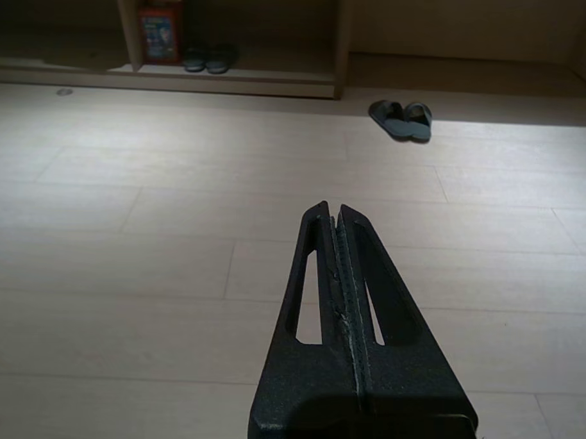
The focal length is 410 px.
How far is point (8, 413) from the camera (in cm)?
71.3
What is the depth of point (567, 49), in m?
2.030
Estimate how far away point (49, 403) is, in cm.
73.0
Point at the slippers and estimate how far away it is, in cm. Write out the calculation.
Position in the image: (401, 120)
Opposite edges: (372, 119), (431, 123)
Size in pixels = √((431 - 372)² + (123 - 119)²) = 59 px
True size ≈ 22.1 cm
Distance = focal length · true size / size in pixels = 410 · 22.1 / 59 = 153.6 cm
